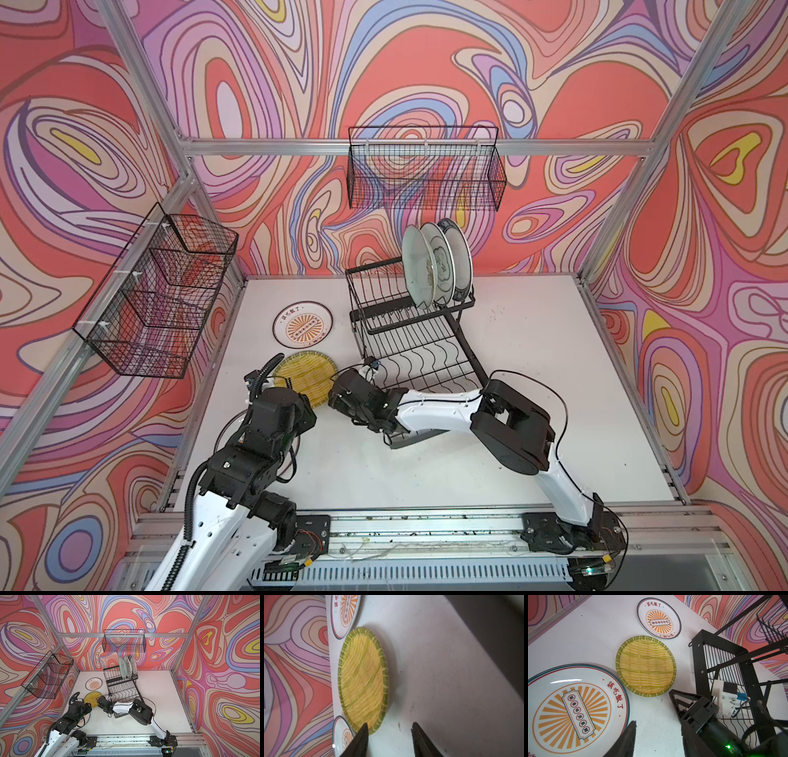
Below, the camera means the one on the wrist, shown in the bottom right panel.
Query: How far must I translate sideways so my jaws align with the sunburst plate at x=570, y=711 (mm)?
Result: Around 179 mm to the left.
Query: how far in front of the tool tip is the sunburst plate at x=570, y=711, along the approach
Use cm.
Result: Something like 7.5 cm.
